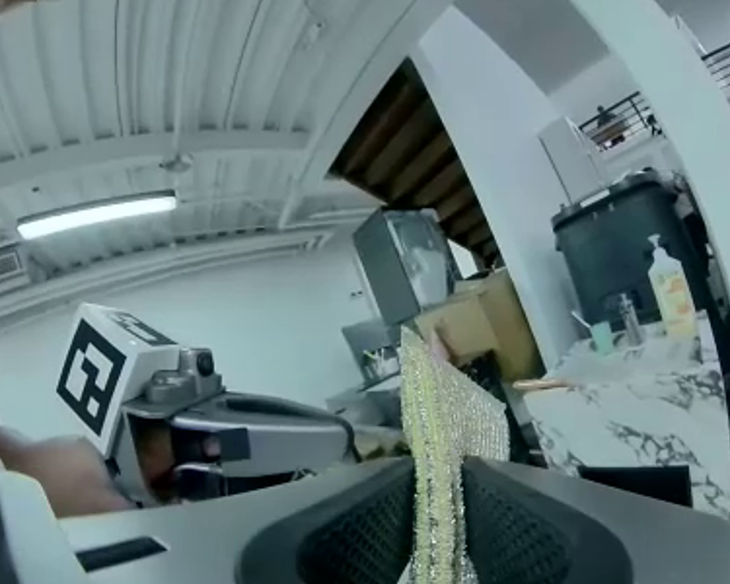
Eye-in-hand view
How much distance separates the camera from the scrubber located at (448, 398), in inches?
4.1 in

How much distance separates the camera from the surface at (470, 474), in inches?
3.3 in

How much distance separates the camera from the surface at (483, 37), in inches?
91.0 in

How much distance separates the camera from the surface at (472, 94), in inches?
63.6 in

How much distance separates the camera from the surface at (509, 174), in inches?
58.5 in

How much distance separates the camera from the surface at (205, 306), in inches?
133.6 in

